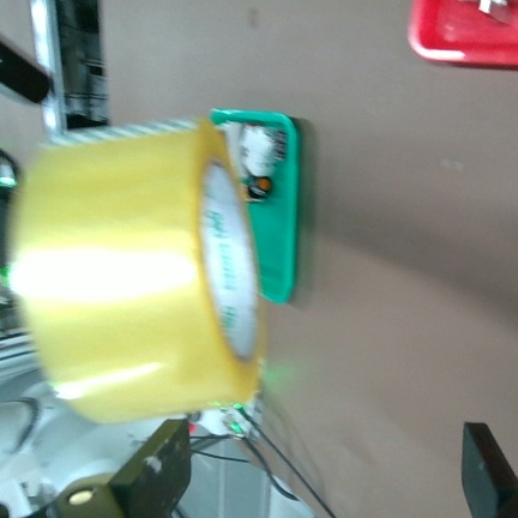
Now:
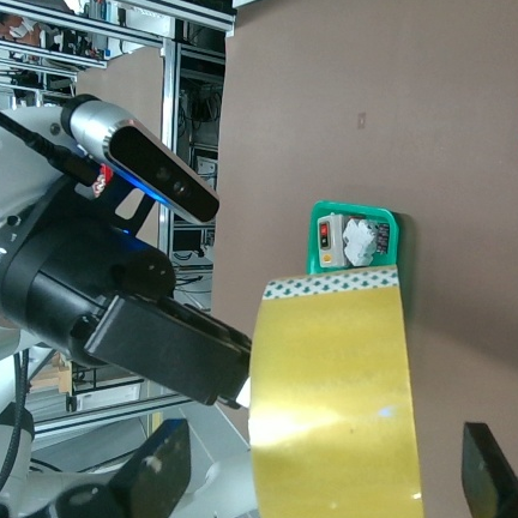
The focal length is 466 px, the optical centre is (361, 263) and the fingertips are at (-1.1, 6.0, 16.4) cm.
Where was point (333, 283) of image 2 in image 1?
[129, 132]
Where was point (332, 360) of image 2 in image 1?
[108, 200]
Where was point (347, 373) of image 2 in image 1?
[123, 212]
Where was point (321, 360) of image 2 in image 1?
[96, 200]
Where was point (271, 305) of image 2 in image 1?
[55, 152]
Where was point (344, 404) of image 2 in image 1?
[119, 242]
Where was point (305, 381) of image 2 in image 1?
[77, 222]
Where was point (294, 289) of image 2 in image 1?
[85, 139]
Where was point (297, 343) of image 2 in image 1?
[72, 185]
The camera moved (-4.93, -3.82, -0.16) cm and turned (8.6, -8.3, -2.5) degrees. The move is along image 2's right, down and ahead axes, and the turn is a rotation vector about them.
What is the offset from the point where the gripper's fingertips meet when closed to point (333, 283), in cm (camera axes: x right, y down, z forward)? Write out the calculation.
Same point in image 1: (129, 132)
Lens distortion: small
With the camera's turn undone = (129, 132) rotated by (-8.6, 8.3, 2.5) degrees = (217, 203)
Parallax in x = 217 - 333 = -116 px
Pixels from centre = 217 - 361 = -144 px
Depth = (focal length * move right - pixels from centre * move ahead) / parallax = (466 * (-4.93) - (-144) * (-0.16)) / (-116) = (-2297.38 - 23.04) / (-116) = -2320.42 / (-116) = 20.0 cm
Right of the camera = (x - centre x) * depth / focal length = (333 - 361) * 20.0 / 466 = -1.2 cm
Down from the camera = (y - centre y) * depth / focal length = (283 - 263) * 20.0 / 466 = 0.9 cm
Offset = (right, down, depth) - fingertips = (-1.2, 0.9, 20.0) - (-1.1, 6.0, 16.4) = (-0.1, -5.1, 3.6) cm
Is that point where the fingertips would close? no
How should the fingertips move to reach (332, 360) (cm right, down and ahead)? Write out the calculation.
Same point in image 1: (108, 200)
Lens distortion: small
With the camera's turn undone = (108, 200) rotated by (-8.6, 8.3, 2.5) degrees = (193, 263)
Parallax in x = 193 - 332 = -139 px
Pixels from centre = 193 - 361 = -168 px
Depth = (focal length * move right - pixels from centre * move ahead) / parallax = (466 * (-4.93) - (-168) * (-0.16)) / (-139) = (-2297.38 - 26.88) / (-139) = -2324.26 / (-139) = 16.7 cm
Right of the camera = (x - centre x) * depth / focal length = (332 - 361) * 16.7 / 466 = -1.0 cm
Down from the camera = (y - centre y) * depth / focal length = (360 - 263) * 16.7 / 466 = 3.5 cm
Offset = (right, down, depth) - fingertips = (-1.0, 3.5, 16.7) - (-1.1, 6.0, 16.4) = (0.1, -2.5, 0.3) cm
Is that point where the fingertips would close? no
